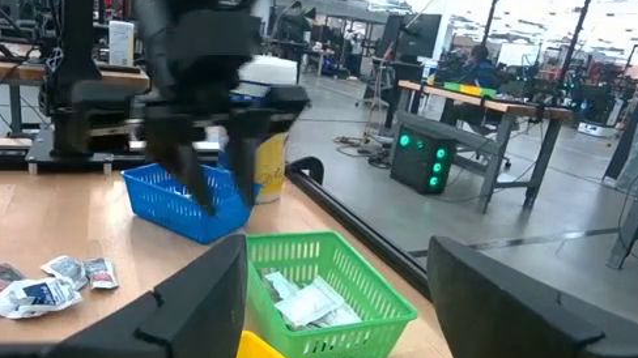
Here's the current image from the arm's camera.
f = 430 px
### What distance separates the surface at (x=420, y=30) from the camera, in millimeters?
3644 millimeters

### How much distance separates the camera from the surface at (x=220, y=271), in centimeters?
8.3 centimeters

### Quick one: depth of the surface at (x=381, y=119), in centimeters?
436.1 centimeters

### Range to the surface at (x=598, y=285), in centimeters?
228.0 centimeters

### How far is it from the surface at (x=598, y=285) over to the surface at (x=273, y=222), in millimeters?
2311 millimeters

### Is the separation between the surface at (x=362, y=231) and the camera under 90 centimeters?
yes

